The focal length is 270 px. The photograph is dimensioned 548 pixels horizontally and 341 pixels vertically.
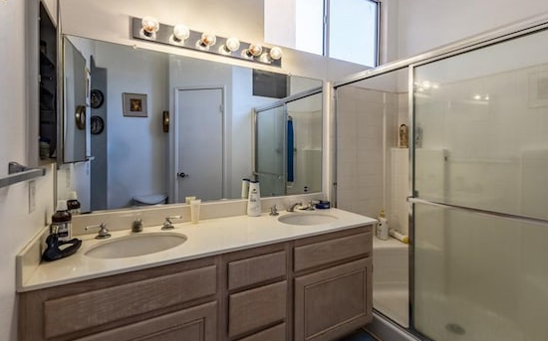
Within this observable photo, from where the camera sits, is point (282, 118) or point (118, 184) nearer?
point (118, 184)

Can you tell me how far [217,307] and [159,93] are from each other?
1.31 meters

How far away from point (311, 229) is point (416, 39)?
2269 mm

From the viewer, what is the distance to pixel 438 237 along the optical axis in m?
1.86

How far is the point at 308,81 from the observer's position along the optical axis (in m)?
2.34

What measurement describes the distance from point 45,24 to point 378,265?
106 inches

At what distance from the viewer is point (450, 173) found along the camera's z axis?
1.82m

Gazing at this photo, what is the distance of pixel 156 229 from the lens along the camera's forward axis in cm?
166

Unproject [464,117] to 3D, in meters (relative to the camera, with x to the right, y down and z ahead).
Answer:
(1.28, -0.36, 1.75)

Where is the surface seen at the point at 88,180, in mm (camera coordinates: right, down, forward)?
(-1035, 53, 1586)

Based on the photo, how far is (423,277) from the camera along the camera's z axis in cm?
188

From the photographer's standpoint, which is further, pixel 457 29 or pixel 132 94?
pixel 457 29

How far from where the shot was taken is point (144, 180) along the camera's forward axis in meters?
1.74

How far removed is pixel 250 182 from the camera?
6.65 feet

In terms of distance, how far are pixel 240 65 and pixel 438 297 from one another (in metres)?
2.14

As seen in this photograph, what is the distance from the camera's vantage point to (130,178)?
169cm

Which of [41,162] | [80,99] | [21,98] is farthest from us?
[80,99]

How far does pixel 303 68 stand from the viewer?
2.29 meters

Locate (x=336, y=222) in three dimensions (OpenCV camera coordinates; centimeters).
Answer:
(43, 35, 186)

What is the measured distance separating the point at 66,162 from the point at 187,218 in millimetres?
726

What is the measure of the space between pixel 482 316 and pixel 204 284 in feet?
5.48

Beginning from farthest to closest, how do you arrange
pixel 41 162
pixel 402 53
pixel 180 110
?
pixel 402 53, pixel 180 110, pixel 41 162
